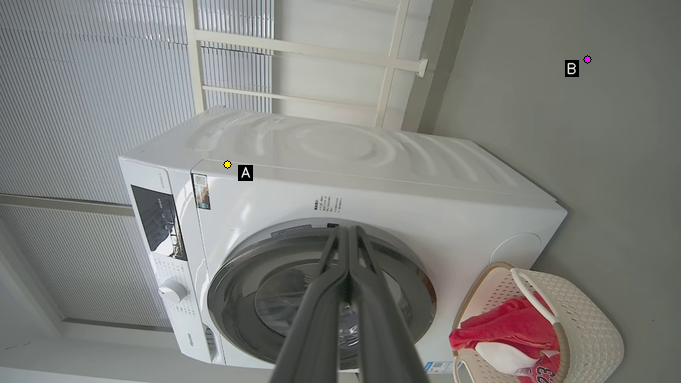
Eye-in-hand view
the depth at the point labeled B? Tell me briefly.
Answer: It's 0.51m away.
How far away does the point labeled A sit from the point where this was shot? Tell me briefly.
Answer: Somewhere near 0.48m.
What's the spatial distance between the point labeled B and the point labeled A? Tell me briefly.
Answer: Around 0.75m.
